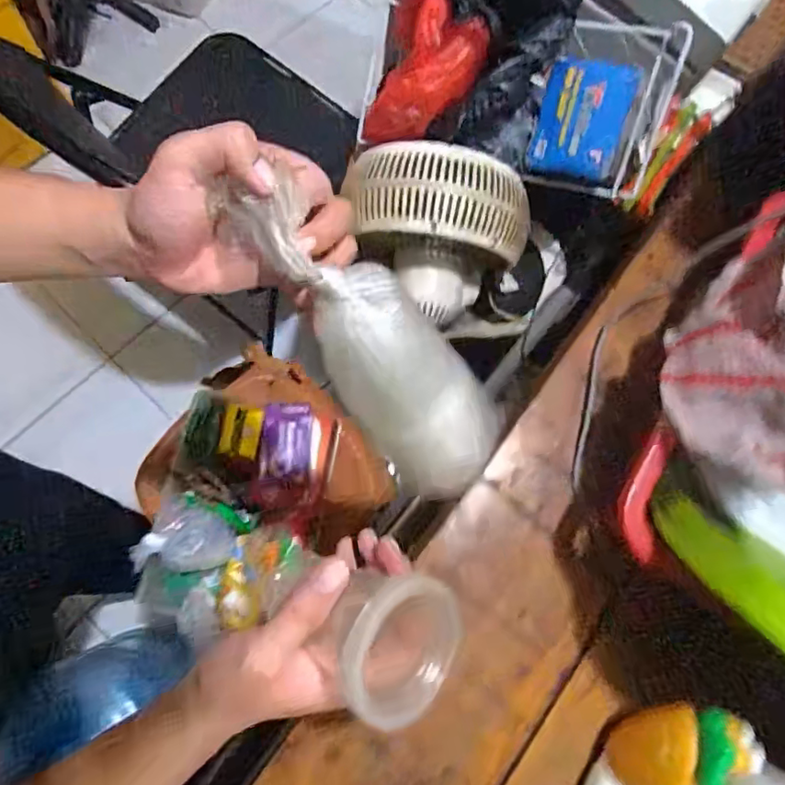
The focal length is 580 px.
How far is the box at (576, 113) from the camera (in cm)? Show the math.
Edge pixels: (601, 60), (567, 179)
Actual span ≈ 13.6 cm
Apparent span = √((601 − 567)² + (179 − 60)²) = 124 px
Distance = focal length × actual span ÷ apparent span = 580 × 13.6 ÷ 124 = 63.6 cm
